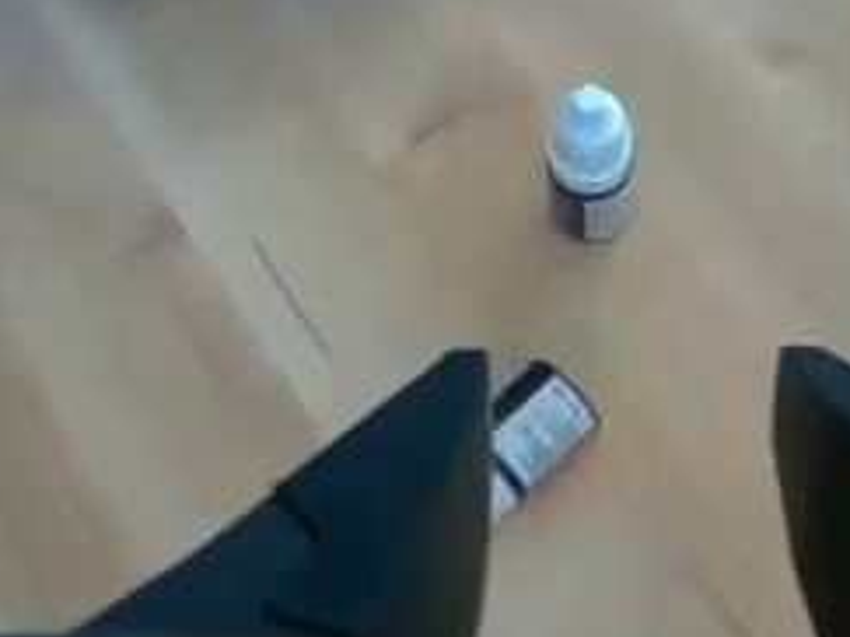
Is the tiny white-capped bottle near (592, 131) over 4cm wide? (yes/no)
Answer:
no
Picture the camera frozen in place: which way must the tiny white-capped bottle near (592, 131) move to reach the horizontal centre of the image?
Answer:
left
